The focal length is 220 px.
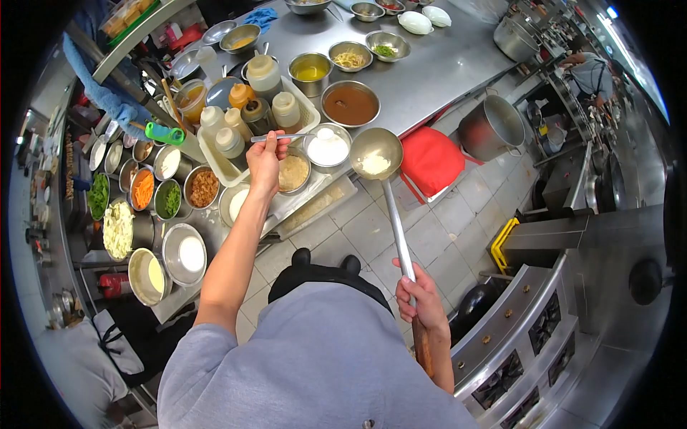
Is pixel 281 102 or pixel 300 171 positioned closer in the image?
pixel 281 102

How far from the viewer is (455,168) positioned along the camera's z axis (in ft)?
3.499

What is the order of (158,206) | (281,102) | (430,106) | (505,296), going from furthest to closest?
(505,296)
(430,106)
(158,206)
(281,102)

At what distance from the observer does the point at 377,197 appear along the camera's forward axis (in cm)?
151.4

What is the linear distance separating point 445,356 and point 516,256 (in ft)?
4.385

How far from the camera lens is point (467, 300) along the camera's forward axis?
4.244 ft

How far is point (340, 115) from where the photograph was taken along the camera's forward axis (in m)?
0.573

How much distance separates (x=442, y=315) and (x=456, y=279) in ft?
4.510

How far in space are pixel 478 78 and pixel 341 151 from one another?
2.547 ft

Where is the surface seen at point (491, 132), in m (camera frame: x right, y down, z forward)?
(0.763, -0.438, 0.908)

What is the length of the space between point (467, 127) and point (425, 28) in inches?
24.95

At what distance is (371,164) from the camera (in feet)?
1.678

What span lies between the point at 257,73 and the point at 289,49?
1.293ft

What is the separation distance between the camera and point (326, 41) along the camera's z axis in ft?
2.208

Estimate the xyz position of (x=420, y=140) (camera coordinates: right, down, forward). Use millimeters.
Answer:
(403, -409, 1088)

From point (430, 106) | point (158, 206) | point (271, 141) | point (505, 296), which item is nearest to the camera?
point (271, 141)

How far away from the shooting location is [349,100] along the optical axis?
1.921 ft

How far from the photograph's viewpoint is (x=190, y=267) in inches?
20.51

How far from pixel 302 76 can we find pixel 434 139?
2.644ft

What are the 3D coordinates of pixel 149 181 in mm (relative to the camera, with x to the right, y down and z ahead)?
(-627, -111, 481)

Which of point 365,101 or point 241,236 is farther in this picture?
point 365,101

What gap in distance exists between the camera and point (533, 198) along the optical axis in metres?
1.562

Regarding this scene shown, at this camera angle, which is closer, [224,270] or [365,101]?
[224,270]
